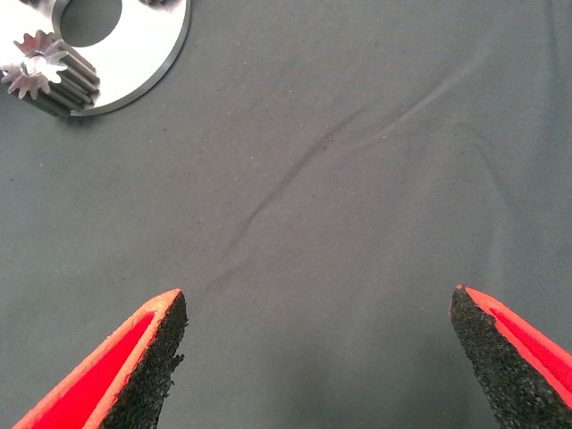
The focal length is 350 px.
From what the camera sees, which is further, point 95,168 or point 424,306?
point 95,168

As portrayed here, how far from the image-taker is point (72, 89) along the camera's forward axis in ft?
0.632

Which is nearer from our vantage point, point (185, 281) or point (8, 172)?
point (185, 281)

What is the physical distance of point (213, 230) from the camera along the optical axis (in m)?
0.195

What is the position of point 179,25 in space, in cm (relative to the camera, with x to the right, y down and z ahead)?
(-6.8, -12.1, 21.0)

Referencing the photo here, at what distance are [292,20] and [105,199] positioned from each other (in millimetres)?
157

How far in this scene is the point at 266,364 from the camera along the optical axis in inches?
7.14

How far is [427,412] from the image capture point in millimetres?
170

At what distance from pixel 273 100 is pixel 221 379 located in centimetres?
15.9

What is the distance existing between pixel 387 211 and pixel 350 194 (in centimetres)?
2.2

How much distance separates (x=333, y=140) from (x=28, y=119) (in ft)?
0.638

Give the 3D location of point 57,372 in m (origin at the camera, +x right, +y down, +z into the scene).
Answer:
(-0.129, 0.085, 0.190)

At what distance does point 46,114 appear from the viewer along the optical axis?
0.711 feet

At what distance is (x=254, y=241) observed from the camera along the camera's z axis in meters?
0.192

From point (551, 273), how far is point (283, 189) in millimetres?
146

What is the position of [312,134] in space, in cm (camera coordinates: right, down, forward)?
(1.3, -5.0, 19.8)

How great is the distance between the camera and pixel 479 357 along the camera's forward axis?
8.3cm

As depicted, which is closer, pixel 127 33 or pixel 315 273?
pixel 315 273

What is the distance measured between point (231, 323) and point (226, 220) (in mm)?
57

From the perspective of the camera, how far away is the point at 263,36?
0.210 meters

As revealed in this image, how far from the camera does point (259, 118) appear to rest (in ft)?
0.663
